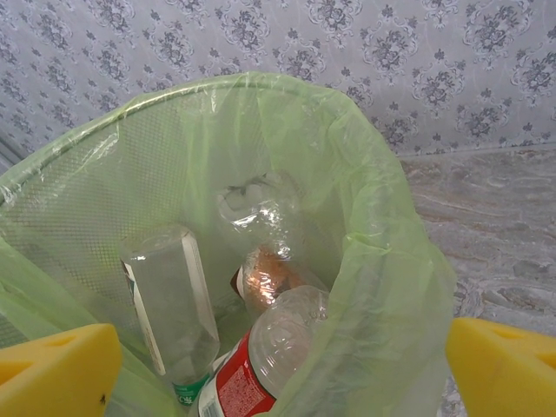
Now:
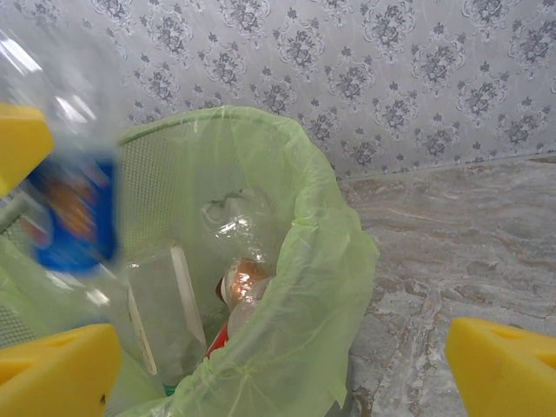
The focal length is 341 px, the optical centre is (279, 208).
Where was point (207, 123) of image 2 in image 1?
[227, 93]
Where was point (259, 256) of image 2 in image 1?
[282, 250]
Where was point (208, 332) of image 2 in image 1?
[220, 324]
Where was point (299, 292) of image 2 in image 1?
[368, 350]
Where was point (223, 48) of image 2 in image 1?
[244, 4]
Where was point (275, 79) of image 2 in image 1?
[302, 43]
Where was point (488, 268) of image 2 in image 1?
[539, 270]
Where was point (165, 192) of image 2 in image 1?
[176, 173]
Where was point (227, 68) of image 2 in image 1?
[247, 29]
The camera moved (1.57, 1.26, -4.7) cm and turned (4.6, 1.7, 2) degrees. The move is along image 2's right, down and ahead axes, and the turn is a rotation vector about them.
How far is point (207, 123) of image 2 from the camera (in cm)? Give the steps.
Same point in image 1: (227, 93)
Lens distortion: small
Corrected for the turn = (227, 93) rotated by (-4.6, -1.7, -2) degrees = (214, 124)
Disparity in x = 214 − 207 = 7 px, too small to triangulate
Estimated depth ≈ 28.7 cm
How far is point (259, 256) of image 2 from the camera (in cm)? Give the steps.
Same point in image 1: (282, 250)
Lens distortion: small
Corrected for the turn = (282, 250) rotated by (-4.6, -1.7, -2) degrees = (274, 278)
Disparity in y = 278 − 256 = 22 px
Pixels from centre = 278 − 208 = 70 px
Depth = (focal length × move down − pixels from centre × move ahead) ÷ disparity = (341 × 1.26 − 70 × (-4.7)) ÷ 22 = (429.66 − (-329)) ÷ 22 = 758.66 ÷ 22 = 34.5 cm
